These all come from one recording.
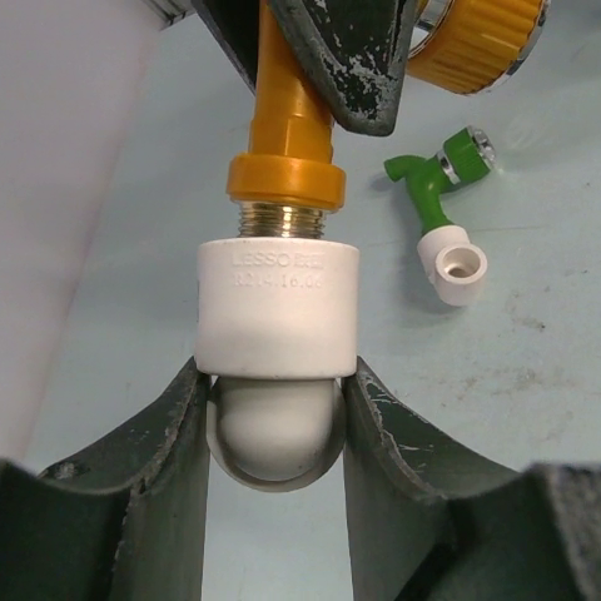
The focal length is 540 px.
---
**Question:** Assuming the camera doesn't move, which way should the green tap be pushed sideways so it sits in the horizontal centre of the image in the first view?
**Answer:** left

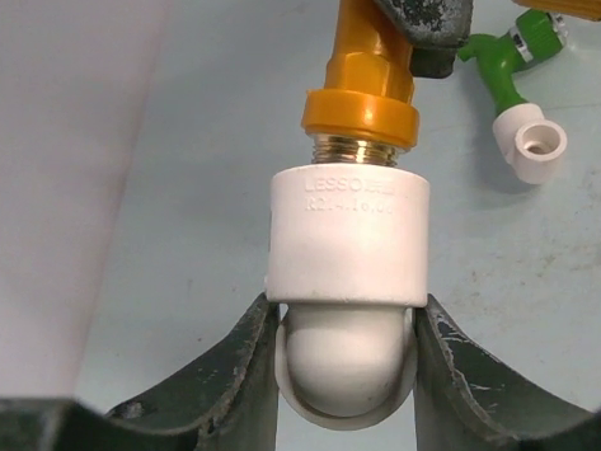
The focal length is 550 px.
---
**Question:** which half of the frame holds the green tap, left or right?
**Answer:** right

